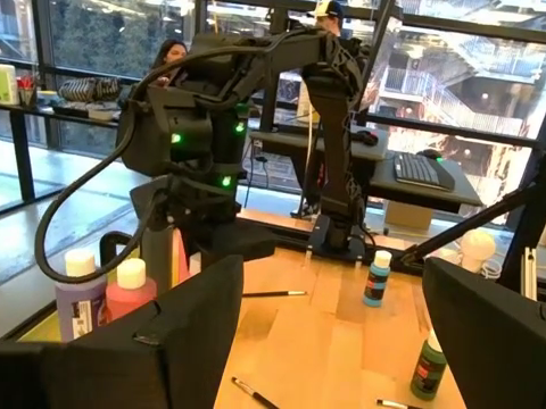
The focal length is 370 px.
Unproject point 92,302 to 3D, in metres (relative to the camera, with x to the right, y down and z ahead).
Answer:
(-0.188, 0.103, 0.396)

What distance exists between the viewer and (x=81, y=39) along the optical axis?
11.758ft

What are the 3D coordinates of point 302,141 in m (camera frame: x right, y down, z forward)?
(0.100, -0.214, 1.247)

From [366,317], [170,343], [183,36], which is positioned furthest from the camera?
[183,36]

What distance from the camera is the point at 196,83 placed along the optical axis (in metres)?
0.37

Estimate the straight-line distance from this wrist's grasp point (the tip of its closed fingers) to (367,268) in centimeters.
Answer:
69.7

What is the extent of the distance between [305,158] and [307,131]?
13.5cm

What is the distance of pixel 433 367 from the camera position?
44.1cm

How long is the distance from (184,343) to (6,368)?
3.3cm

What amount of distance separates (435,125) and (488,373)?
3.58 metres

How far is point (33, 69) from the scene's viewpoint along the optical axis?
12.343 ft

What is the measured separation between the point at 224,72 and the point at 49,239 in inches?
98.49

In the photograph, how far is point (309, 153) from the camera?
1.21 metres

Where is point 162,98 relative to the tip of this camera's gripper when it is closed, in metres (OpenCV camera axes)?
(-0.111, -0.111, 0.212)

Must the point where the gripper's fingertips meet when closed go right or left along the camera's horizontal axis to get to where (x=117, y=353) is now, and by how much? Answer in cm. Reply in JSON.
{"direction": "left", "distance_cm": 3.7}

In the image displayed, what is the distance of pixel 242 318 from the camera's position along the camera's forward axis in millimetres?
580

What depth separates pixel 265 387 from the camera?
459 millimetres

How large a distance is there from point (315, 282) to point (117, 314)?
397 mm

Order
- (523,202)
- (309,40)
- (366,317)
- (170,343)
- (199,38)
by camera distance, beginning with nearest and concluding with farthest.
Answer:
(170,343) < (199,38) < (309,40) < (366,317) < (523,202)

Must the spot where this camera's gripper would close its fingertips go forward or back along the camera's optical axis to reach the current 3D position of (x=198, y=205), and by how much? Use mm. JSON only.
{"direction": "forward", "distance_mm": 279}

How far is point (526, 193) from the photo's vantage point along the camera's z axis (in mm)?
653

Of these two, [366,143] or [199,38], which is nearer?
[199,38]

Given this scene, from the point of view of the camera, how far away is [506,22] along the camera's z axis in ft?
9.44

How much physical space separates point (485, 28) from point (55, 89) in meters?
4.02

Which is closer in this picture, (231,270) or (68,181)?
(231,270)

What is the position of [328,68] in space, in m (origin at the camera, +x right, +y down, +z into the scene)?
(0.081, -0.198, 0.533)

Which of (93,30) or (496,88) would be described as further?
(93,30)
